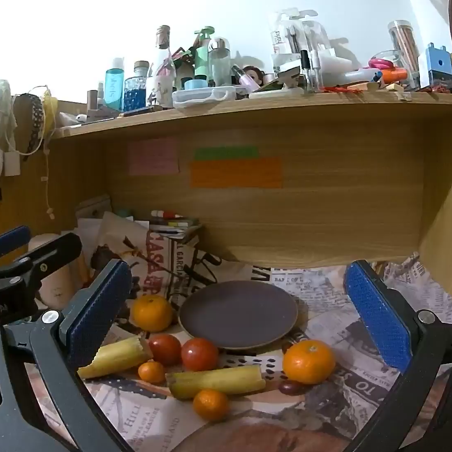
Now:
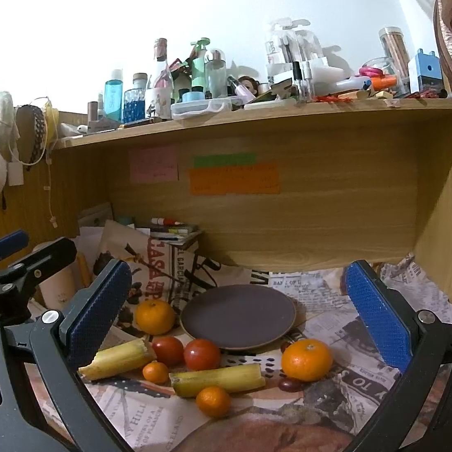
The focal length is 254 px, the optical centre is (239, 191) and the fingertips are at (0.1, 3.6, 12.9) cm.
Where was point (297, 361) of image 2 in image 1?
[299, 362]
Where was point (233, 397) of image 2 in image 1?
[232, 399]
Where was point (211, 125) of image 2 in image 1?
[214, 114]
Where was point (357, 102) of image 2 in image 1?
[367, 94]
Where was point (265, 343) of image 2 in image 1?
[265, 343]
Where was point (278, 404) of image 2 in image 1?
[278, 407]
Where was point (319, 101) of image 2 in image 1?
[327, 91]
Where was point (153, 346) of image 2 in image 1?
[149, 344]
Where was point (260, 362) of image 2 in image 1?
[260, 363]
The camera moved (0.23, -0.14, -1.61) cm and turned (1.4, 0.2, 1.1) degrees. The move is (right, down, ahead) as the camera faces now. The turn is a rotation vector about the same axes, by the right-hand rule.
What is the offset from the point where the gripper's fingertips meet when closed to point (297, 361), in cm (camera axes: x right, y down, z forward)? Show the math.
Match in image 1: (299, 362)
Lens distortion: too large to triangulate
Depth ≈ 24.5 cm
Right of the camera ≈ 7.0 cm
Down from the camera ≈ 20.1 cm
From the fingertips = (right, down, depth) - fingertips = (7.0, 20.1, 24.5) - (0.1, 3.6, 12.9) = (6.9, 16.5, 11.6) cm
Between the fingers? no
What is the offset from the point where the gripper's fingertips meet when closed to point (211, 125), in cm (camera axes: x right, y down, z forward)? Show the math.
Match in image 1: (214, 114)
Lens distortion: small
Corrected for the turn = (214, 114) rotated by (-1.4, -0.2, -1.1) degrees = (212, 121)
Shift in y = 121 - 125 = -4 px, too small to triangulate
Depth ≈ 33.8 cm
Right of the camera ≈ -3.8 cm
Down from the camera ≈ -9.1 cm
From the fingertips = (right, down, depth) - fingertips = (-3.8, -9.1, 33.8) - (0.1, 3.6, 12.9) = (-3.9, -12.7, 20.9) cm
Between the fingers? no
